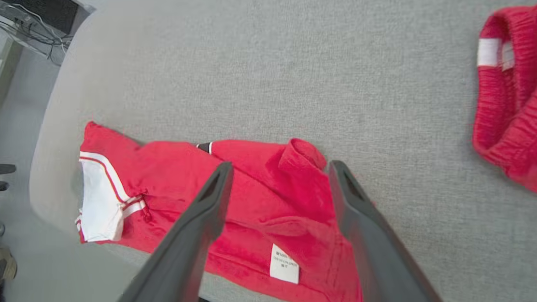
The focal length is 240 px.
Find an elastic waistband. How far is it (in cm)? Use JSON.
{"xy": [534, 98], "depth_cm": 12.3}
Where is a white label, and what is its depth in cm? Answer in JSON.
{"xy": [284, 263], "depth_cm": 18.9}
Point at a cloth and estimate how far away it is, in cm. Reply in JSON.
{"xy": [258, 195], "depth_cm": 19.6}
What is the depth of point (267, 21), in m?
0.28
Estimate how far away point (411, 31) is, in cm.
20.0
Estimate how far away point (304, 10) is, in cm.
25.9
